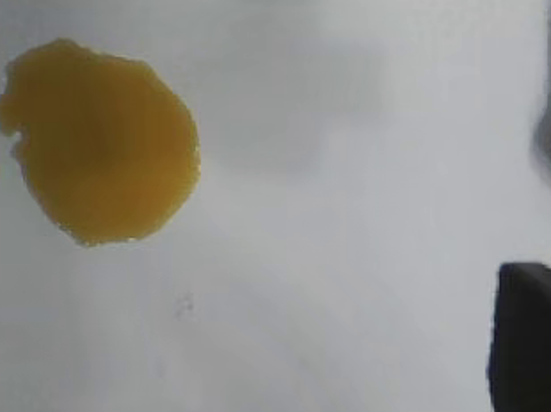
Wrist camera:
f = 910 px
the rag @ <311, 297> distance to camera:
not in frame
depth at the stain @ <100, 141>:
25.5 centimeters
